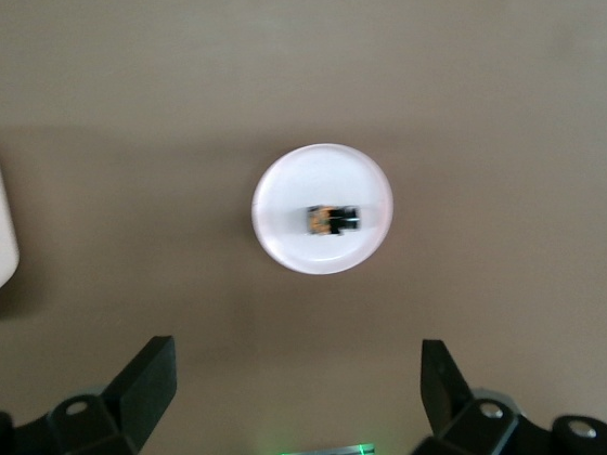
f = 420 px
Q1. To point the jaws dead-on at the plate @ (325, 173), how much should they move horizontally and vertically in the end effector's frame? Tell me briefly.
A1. Move the gripper 0.3 in right and 1.7 in up.

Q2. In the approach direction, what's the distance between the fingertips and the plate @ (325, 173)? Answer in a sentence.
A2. The forward offset of the plate @ (325, 173) from the gripper's fingertips along the gripper's pointing direction is 16.4 in.

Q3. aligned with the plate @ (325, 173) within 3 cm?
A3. no

